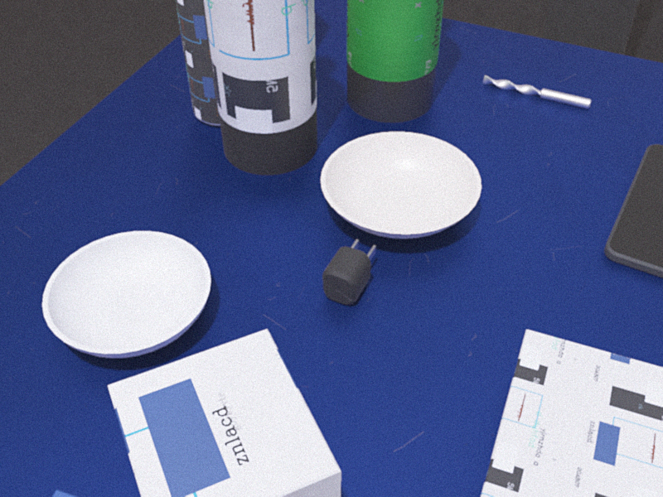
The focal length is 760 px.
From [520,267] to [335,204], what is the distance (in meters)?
0.134

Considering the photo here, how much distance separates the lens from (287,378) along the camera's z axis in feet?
0.952

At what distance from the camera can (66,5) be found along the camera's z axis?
2.330 meters

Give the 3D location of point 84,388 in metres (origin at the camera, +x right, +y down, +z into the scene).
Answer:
(-0.147, 0.083, 0.452)

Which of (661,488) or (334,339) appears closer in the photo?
(661,488)

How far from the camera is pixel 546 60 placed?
0.710 m

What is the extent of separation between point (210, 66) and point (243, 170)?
3.33 inches

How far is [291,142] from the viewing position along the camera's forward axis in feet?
1.894

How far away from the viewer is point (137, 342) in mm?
471

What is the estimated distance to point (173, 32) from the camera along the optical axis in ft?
7.235

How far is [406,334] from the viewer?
18.86 inches

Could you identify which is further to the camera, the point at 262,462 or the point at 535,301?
the point at 535,301

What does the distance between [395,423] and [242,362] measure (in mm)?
164

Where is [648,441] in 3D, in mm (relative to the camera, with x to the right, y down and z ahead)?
(155, 94, 373)

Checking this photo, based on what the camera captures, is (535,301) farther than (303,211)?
No

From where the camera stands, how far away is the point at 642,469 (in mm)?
363

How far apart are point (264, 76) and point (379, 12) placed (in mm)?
110
